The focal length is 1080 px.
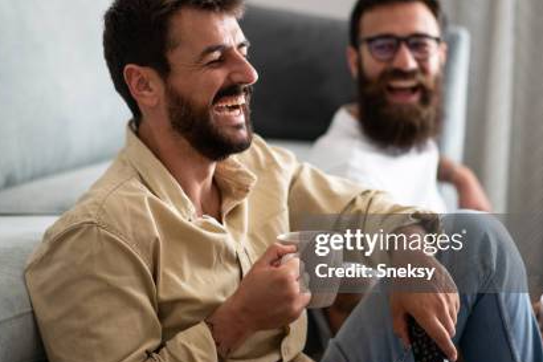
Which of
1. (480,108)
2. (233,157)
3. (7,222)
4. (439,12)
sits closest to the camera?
(233,157)

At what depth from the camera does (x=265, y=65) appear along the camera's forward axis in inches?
116

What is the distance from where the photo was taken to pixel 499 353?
1727mm

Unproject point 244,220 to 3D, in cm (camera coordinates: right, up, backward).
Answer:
(-4, -6, -175)

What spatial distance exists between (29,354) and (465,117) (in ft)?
7.04

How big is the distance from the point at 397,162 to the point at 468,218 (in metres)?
0.71

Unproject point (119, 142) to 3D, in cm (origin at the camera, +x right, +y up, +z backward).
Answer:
(-39, 10, -276)

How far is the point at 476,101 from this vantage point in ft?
11.5

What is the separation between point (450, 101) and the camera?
286 cm

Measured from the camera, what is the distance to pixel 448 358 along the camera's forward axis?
1.63 m

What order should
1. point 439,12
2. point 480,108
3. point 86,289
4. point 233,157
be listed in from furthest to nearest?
point 480,108 > point 439,12 > point 233,157 > point 86,289

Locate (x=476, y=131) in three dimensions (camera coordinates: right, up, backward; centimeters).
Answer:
(67, 16, -355)

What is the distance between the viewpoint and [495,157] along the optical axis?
3450 millimetres

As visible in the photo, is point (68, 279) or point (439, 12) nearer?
point (68, 279)

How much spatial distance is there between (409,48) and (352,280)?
0.96 m

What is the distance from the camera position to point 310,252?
159cm

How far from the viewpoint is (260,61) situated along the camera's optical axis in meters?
2.94

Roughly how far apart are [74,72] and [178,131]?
972 millimetres

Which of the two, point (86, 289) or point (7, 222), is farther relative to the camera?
point (7, 222)

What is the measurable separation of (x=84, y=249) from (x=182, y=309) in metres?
0.17

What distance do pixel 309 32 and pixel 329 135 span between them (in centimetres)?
56

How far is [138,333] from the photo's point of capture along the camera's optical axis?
4.90ft
